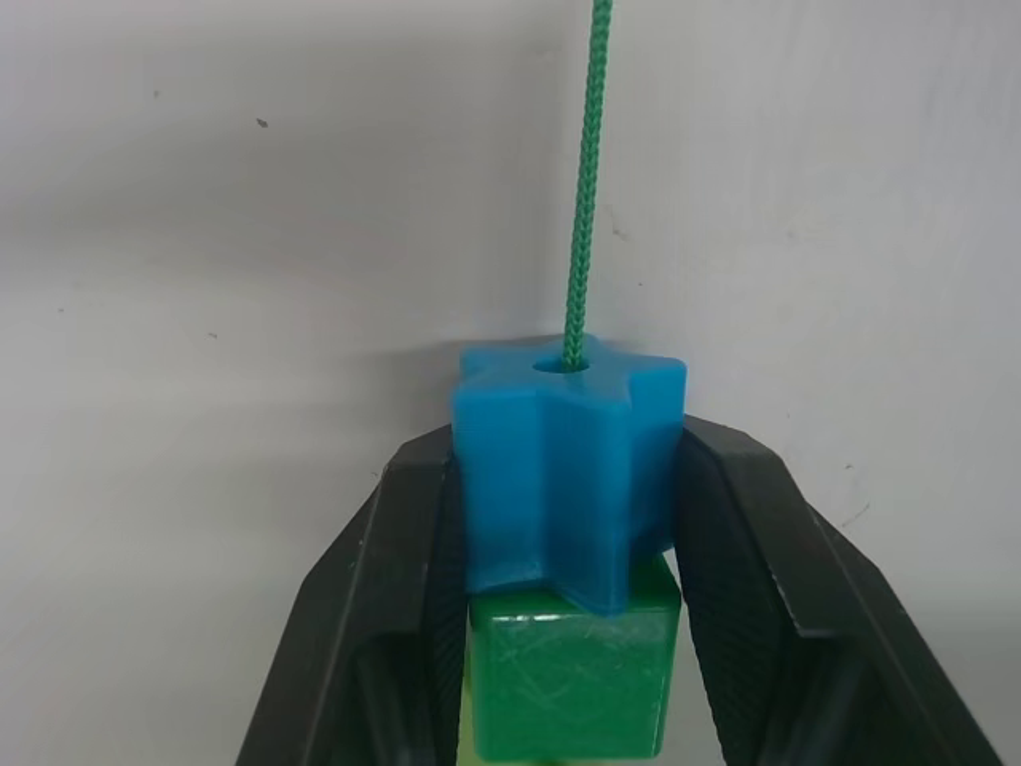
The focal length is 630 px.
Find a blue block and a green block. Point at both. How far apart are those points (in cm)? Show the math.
Blue block: at (565, 454), depth ~ 7.9 cm
Green block: at (568, 682), depth ~ 8.7 cm
Gap across the image ~ 3.3 cm
Depth gap = 8.7 - 7.9 = 0.8 cm
Total distance = sqrt(gap across the image**2 + depth gap**2) = sqrt(3.3**2 + 0.8**2) = 3.4 cm
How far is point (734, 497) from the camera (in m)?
0.069
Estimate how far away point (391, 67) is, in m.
0.094
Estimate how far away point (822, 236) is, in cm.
10.3
